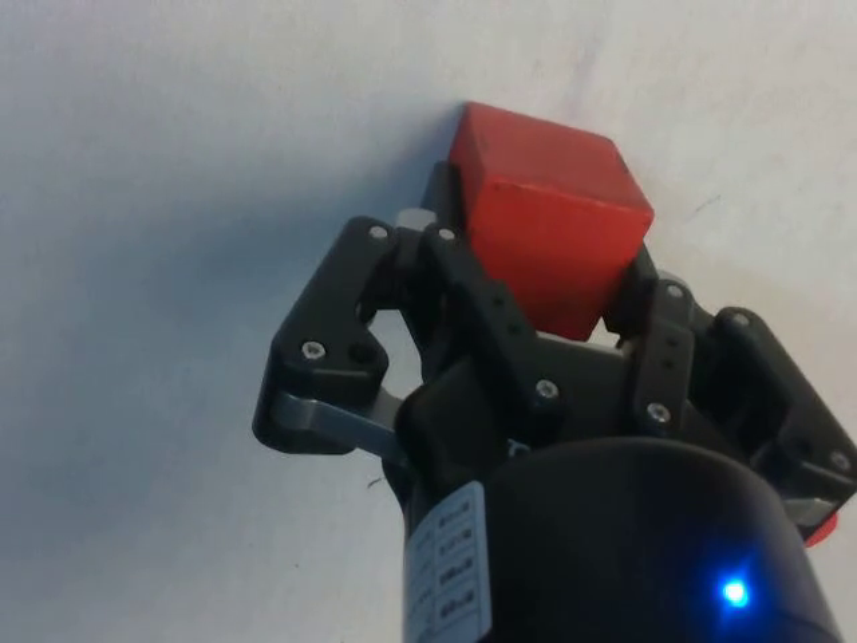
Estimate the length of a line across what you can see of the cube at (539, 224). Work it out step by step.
Actual size ≈ 5.0 cm
Edge pixels: (462, 201), (638, 253)
Apparent size = √((638 - 462)² + (253 - 201)²) = 184 px
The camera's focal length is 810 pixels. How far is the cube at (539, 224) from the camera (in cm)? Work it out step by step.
Depth = focal length × actual size / apparent size = 810 × 5.0 / 184 = 22.0 cm
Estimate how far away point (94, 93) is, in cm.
24.4
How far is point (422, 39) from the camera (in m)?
0.244
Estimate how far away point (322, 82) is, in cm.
24.9
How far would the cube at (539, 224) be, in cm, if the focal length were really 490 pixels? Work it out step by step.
Depth = focal length × actual size / apparent size = 490 × 5.0 / 184 = 13.3 cm
